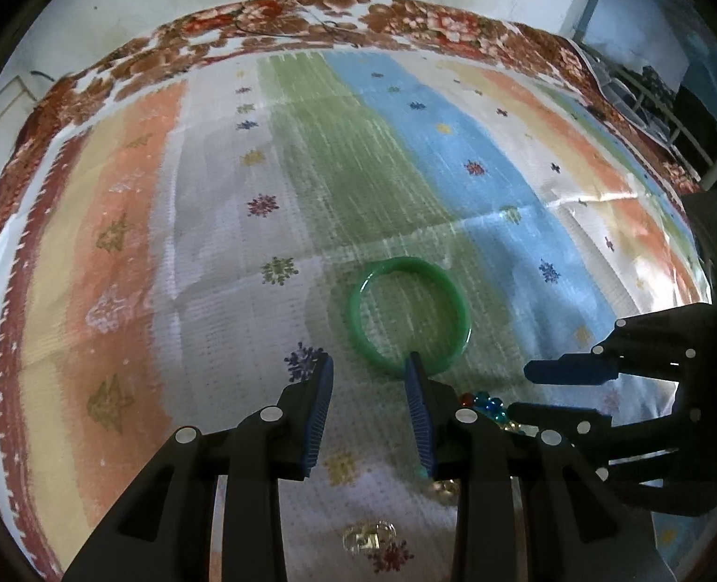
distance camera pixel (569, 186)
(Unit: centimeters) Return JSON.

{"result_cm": 26.0}

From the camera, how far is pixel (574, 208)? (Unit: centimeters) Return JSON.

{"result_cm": 24.0}

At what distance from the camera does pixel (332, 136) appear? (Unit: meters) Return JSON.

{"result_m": 0.239}

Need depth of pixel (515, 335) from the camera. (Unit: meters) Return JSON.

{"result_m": 0.168}

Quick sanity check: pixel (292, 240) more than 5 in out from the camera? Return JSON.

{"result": true}

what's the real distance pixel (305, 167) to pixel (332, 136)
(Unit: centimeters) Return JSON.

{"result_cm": 5.2}

